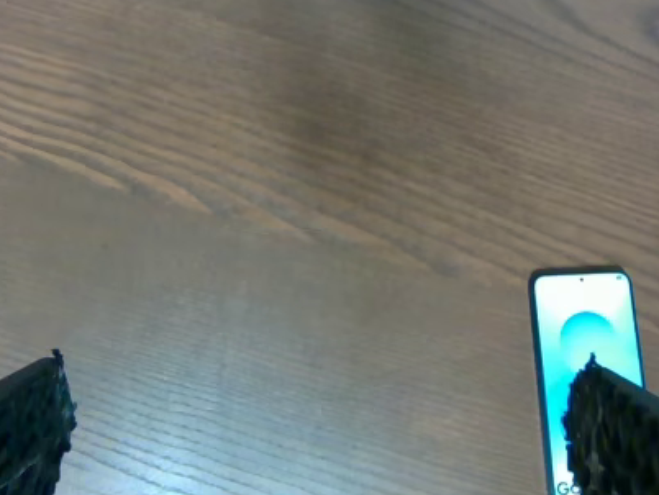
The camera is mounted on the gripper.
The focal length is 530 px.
Sideways adjustment for the phone at (581, 297) (centimeters)? Answer: Should be 18.3 cm to the right.
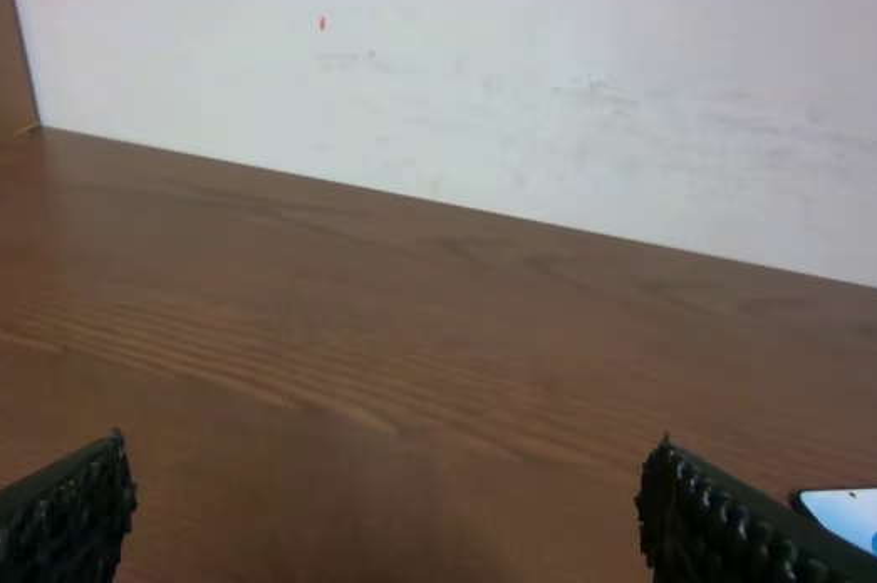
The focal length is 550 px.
Sideways adjustment for the phone at (876, 516) (centimeters)? Answer: Should be 26.8 cm to the right.
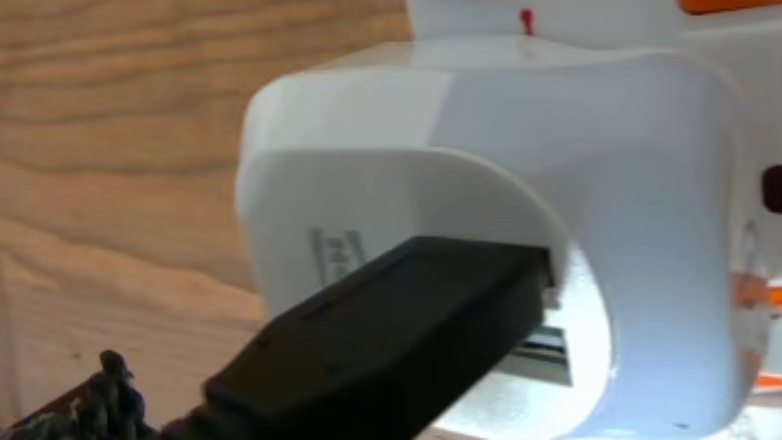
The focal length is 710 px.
Sideways adjustment for the plug at (550, 145) (centimeters)? Answer: Should be 0.8 cm to the right.
